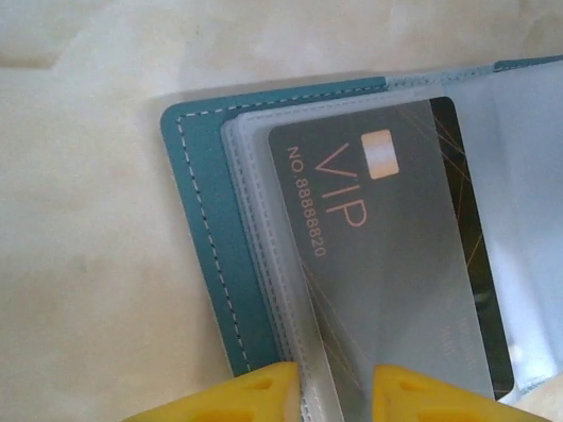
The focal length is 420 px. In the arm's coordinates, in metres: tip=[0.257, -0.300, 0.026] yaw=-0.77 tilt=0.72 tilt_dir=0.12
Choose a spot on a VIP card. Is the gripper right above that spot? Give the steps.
VIP card: at (372, 282)
Going straight down, the gripper lands at: (332, 382)
Offset right in the picture ≈ 0.010 m
Offset up in the picture ≈ 0.023 m
Picture right, in the arm's axes = (cos(yaw), sin(yaw)) = (cos(-0.77), sin(-0.77)) = (0.718, -0.696)
Picture up, in the arm's axes = (-sin(yaw), cos(yaw)) = (0.696, 0.718)
Move = offset right · picture right + offset up · picture up = 0.010 · (0.718, -0.696) + 0.023 · (0.696, 0.718) = (0.023, 0.010) m
New position = tip + move = (0.257, -0.300) + (0.023, 0.010) = (0.280, -0.290) m
Length of the move = √(0.023² + 0.010²) = 0.025 m
Lined up (within 0.02 m)? 0.025 ≥ 0.02, so no
